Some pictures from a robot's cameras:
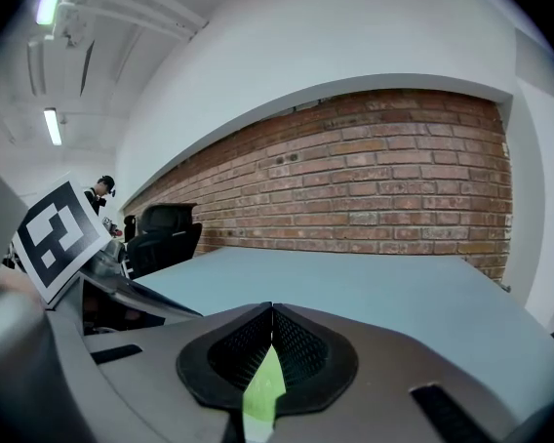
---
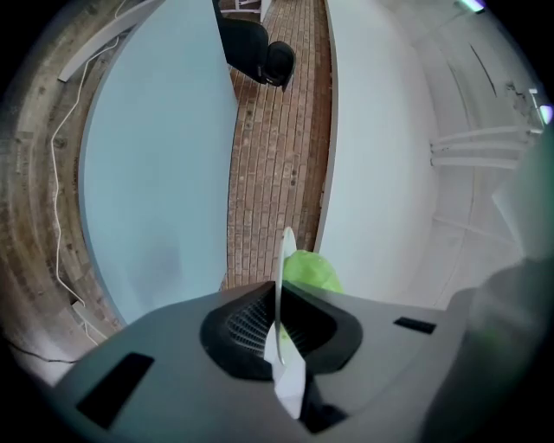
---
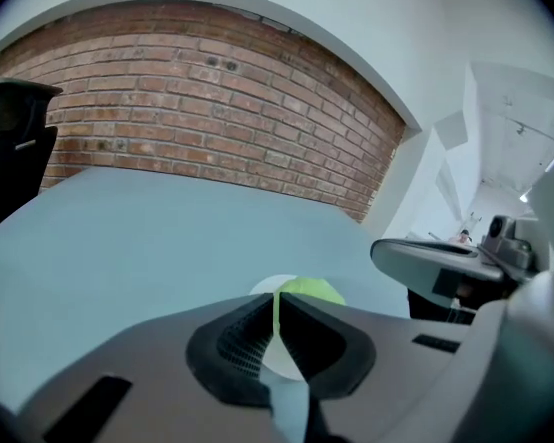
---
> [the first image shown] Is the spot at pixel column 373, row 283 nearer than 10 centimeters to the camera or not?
No.
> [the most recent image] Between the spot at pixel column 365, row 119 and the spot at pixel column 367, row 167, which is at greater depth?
Ranking the spot at pixel column 365, row 119 and the spot at pixel column 367, row 167 by depth, the farther comes out as the spot at pixel column 367, row 167.
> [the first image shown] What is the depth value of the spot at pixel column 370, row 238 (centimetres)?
The distance from the camera to the spot at pixel column 370, row 238 comes out to 53.4 centimeters.
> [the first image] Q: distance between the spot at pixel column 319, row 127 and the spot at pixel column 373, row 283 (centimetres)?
The actual distance between the spot at pixel column 319, row 127 and the spot at pixel column 373, row 283 is close to 62.5 centimeters.
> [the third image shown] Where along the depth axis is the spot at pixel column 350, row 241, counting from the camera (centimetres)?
The camera is separated from the spot at pixel column 350, row 241 by 46.2 centimeters.
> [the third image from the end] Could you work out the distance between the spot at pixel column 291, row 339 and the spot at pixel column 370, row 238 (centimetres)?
The Euclidean distance from the spot at pixel column 291, row 339 to the spot at pixel column 370, row 238 measures 58.5 centimeters.
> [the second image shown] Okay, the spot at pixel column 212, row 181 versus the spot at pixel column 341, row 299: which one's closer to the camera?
In the comparison between the spot at pixel column 212, row 181 and the spot at pixel column 341, row 299, the closer to the camera is the spot at pixel column 341, row 299.
